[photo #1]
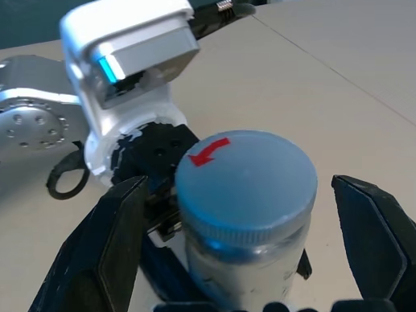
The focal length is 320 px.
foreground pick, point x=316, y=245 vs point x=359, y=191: Point x=359, y=191
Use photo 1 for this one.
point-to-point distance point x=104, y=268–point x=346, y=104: 51.6 cm
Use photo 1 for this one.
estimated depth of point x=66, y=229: 34.0 cm
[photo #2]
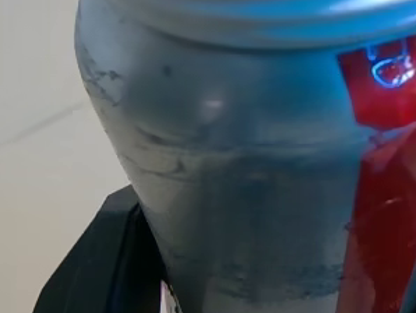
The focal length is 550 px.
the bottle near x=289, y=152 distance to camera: 5.9 cm
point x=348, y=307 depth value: 8.1 cm
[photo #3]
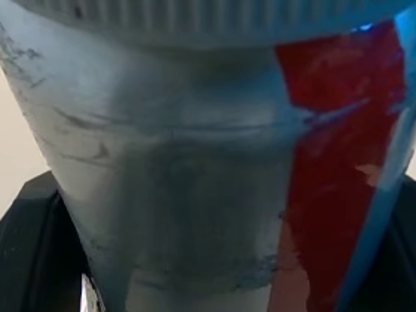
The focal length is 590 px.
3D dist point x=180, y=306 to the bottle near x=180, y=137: 3.5 cm
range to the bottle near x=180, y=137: 6.2 cm
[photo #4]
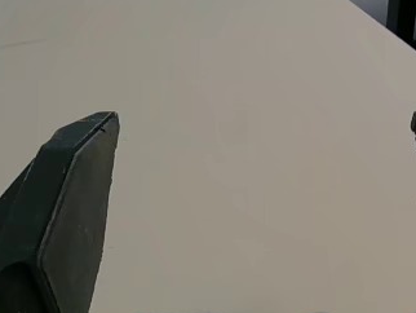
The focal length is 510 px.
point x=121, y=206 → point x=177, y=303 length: 6.7 cm
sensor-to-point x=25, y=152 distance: 30.7 cm
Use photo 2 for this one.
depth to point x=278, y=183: 6.2 cm
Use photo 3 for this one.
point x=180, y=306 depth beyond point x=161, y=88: 2.7 cm
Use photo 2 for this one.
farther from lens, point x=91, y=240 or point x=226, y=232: Point x=91, y=240
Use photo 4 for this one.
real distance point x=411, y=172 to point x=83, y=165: 19.4 cm
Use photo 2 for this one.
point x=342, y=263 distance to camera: 7.3 cm
